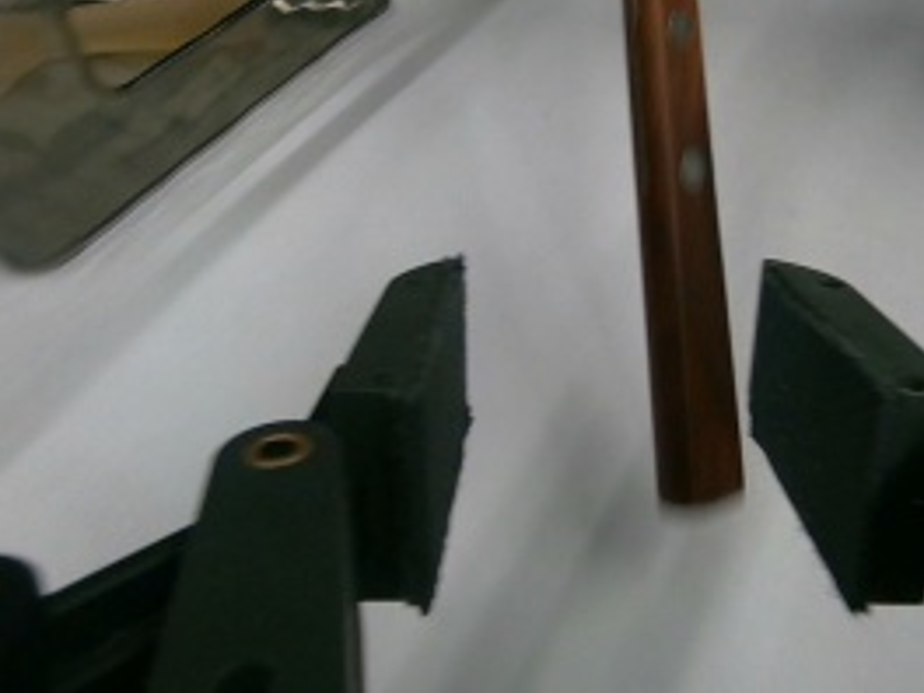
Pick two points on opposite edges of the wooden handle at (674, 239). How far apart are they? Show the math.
True size: about 1.2 cm
Edges: (643, 242), (720, 236)
Size in pixels = sqrt((720 - 643)^2 + (242 - 236)^2) = 77 px
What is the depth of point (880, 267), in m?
0.208
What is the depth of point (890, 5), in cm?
29.2
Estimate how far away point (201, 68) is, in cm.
19.8
